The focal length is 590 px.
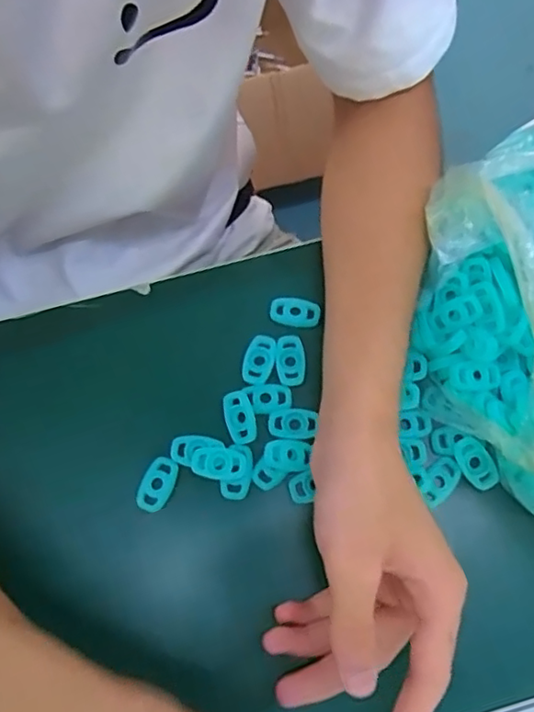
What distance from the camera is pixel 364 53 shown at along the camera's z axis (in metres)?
0.32

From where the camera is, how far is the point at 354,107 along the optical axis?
368 millimetres

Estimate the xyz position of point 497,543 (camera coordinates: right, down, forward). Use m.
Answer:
(0.140, 0.114, 0.353)

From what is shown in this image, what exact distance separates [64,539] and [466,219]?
0.32m

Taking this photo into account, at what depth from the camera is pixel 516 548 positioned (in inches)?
13.74

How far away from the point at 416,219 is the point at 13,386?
0.945 ft

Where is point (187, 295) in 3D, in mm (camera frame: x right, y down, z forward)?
(-63, -49, 473)

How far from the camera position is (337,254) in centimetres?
35.4

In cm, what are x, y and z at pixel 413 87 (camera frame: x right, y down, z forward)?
(8.8, -16.2, 35.4)

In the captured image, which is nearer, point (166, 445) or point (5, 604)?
point (5, 604)

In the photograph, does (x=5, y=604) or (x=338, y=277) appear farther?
(x=338, y=277)

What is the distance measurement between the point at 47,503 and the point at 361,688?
236 mm

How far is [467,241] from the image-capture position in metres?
0.34

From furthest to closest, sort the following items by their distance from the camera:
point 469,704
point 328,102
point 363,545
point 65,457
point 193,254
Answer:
point 328,102
point 193,254
point 65,457
point 469,704
point 363,545

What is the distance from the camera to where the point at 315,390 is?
1.218 ft

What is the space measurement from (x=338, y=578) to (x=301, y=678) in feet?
0.23

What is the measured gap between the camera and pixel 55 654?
259 millimetres

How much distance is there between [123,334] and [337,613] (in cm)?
27.7

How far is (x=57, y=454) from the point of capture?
1.346 ft

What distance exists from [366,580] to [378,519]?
0.03 meters

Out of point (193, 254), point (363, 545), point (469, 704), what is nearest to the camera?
point (363, 545)

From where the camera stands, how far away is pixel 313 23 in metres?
0.31

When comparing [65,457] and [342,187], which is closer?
[342,187]
